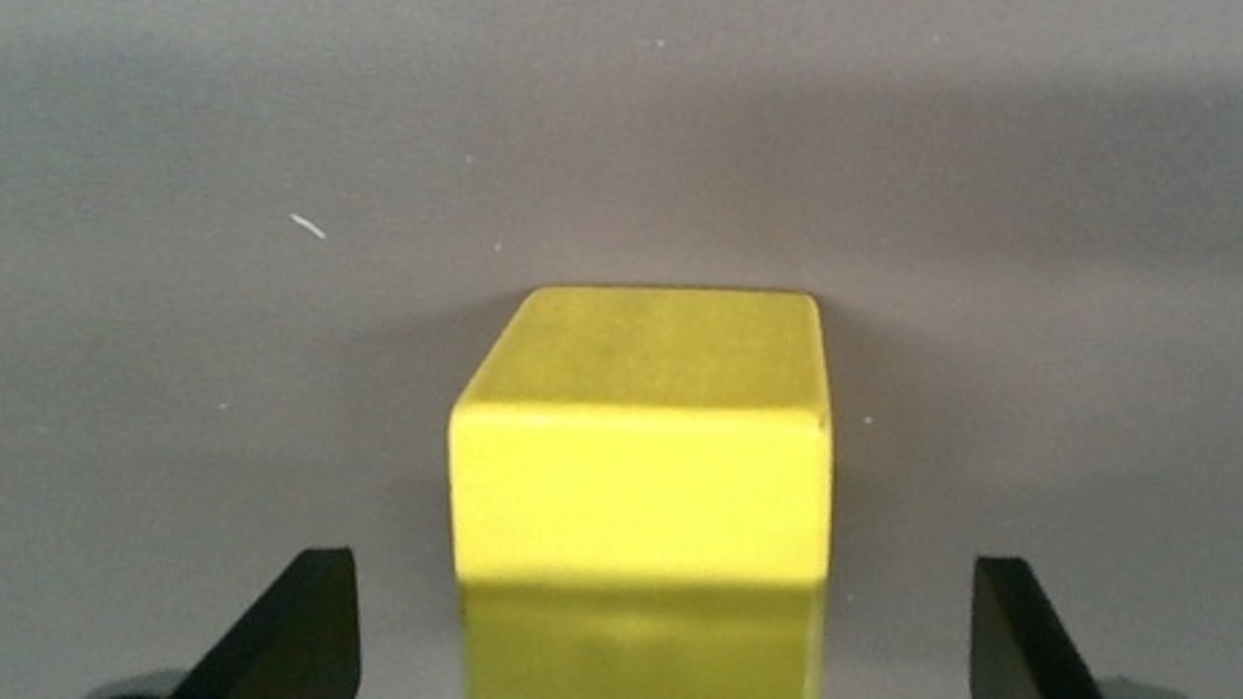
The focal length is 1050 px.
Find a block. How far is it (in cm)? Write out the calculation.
Pixel: (643, 472)
Opposite edges: (450, 512), (832, 512)
Size in pixels = 832 - 450 = 382 px
Actual size ≈ 4.8 cm
Depth = focal length · actual size / size in pixels = 1050 · 4.8 / 382 = 13.2 cm
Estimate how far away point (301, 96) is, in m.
0.17
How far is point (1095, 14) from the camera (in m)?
0.17
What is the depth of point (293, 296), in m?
0.18
